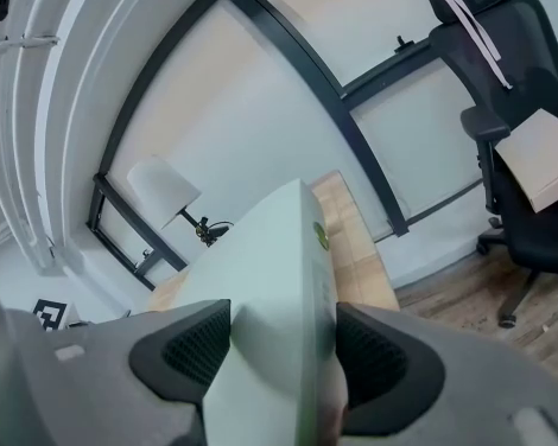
Prompt: what depth is pixel (424, 225) at
Answer in a sentence.
Response: It's about 830 millimeters away.

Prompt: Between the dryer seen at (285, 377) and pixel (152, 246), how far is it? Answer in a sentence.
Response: No dryer in view, so I can't say.

Prompt: How much is the distance from pixel (368, 68) to pixel (131, 126)? Tell me briefly.
Response: 1367 millimeters or so.

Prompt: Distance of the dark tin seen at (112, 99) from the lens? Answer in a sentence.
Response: I don't see a dark tin.

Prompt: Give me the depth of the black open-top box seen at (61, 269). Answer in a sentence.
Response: I'd need a view that shows the black open-top box, and this one doesn't.

Prompt: Could you estimate how far the box seen at (279, 305) is from the camera? Answer in a sentence.
Response: The depth is 93 millimeters.

